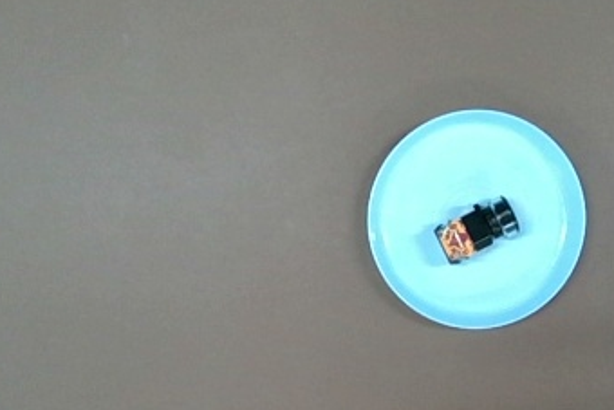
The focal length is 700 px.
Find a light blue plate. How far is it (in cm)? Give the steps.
Location: (468, 158)
Edge pixels: (399, 296), (554, 142)
Apparent size = sqrt((554 - 399)**2 + (296 - 142)**2) = 218 px
Real size ~ 18.6 cm
Distance from the camera = focal length * real size / apparent size = 700 * 18.6 / 218 = 59.7 cm
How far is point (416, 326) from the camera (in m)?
0.624
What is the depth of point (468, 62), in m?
0.603
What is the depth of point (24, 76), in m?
0.597
